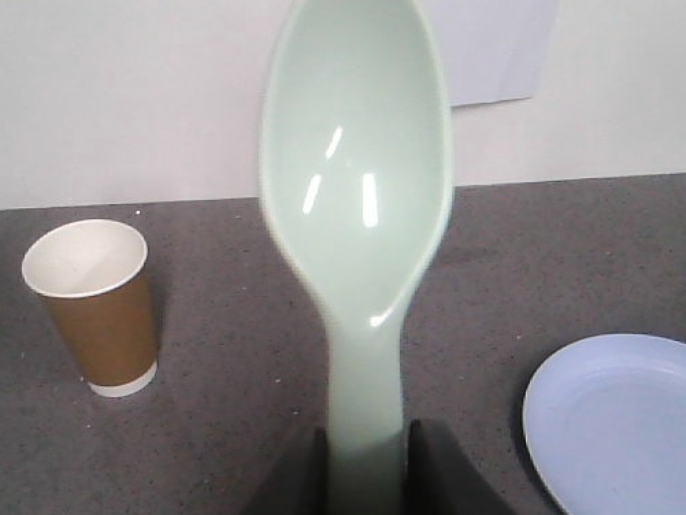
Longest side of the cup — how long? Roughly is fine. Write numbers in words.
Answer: fourteen centimetres
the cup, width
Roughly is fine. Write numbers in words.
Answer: eight centimetres
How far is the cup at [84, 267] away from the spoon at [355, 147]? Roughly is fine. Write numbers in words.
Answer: forty-five centimetres
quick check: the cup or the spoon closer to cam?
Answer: the spoon
